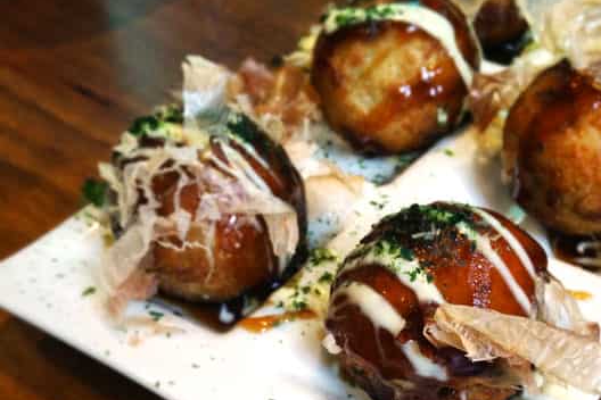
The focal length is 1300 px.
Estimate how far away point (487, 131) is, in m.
0.316
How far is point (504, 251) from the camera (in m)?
0.247
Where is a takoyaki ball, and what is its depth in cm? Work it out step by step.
Location: (412, 298)
Edges: (373, 398), (487, 211)
Size in pixels = sqrt((487 - 373)^2 + (398 - 211)^2) = 219 px
Real size: about 4.1 cm
Distance = focal length * real size / size in pixels = 1300 * 4.1 / 219 = 24.3 cm
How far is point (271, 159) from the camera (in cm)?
27.9
